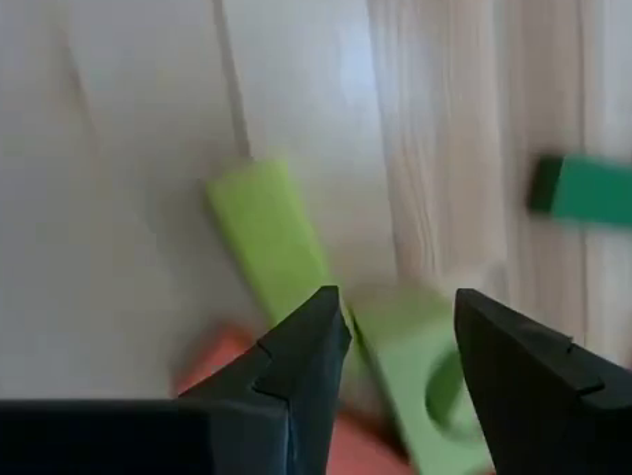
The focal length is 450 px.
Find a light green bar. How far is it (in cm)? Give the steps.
Pixel: (269, 239)
Edge pixels: (234, 255), (309, 220)
Size in pixels = √((309 − 234)² + (255 − 220)²) = 83 px
True size ≈ 2.4 cm
Depth = focal length × true size / size in pixels = 450 × 2.4 / 83 = 13.0 cm
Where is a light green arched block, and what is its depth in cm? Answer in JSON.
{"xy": [420, 372], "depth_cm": 13.5}
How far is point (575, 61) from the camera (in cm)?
15.9
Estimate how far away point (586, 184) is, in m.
0.154
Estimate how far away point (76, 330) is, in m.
0.139
